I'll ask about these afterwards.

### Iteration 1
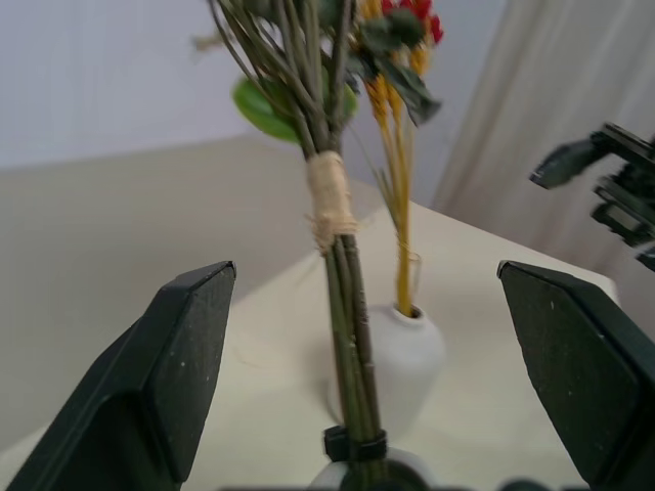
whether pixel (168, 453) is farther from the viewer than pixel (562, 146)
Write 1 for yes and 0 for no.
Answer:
0

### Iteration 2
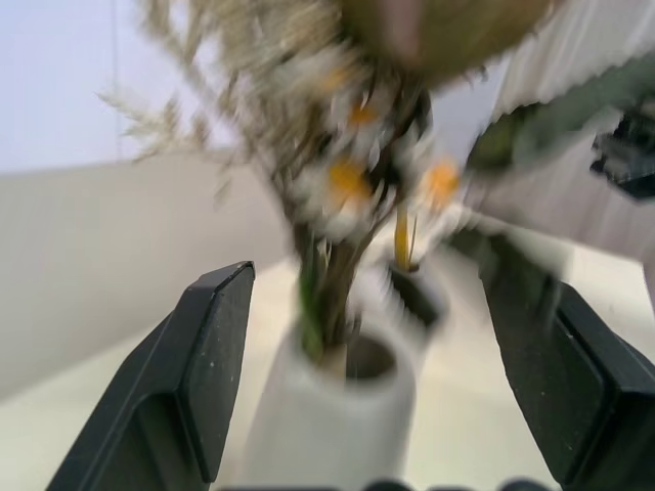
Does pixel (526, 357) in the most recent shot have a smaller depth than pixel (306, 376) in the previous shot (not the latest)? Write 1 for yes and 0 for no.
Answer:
1
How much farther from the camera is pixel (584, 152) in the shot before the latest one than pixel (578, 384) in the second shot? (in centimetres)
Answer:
19 cm.
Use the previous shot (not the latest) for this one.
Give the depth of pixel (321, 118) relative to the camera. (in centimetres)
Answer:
11 cm.
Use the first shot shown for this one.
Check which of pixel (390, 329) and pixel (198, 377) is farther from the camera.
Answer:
Pixel (390, 329).
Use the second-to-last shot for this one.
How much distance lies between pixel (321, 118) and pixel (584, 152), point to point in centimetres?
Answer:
22 cm.
